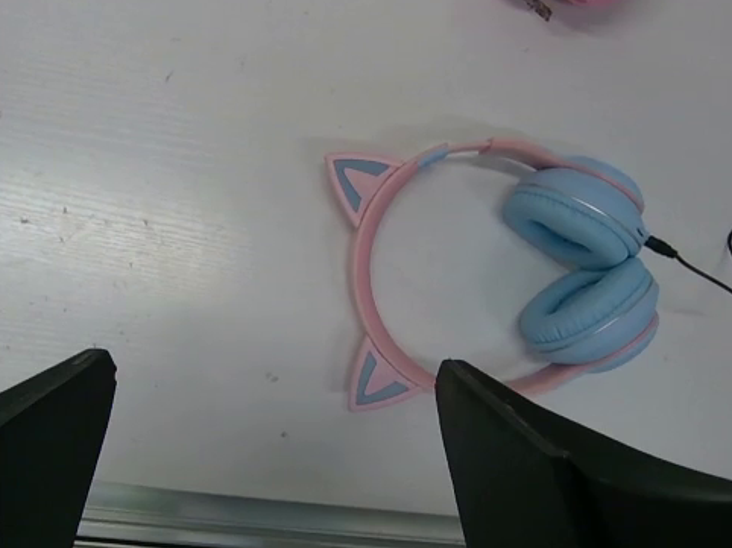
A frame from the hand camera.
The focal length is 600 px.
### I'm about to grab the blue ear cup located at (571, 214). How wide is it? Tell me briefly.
I'd put it at 8.4 centimetres.

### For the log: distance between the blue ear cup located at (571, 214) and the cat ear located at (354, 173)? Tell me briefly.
That's roughly 14.1 centimetres.

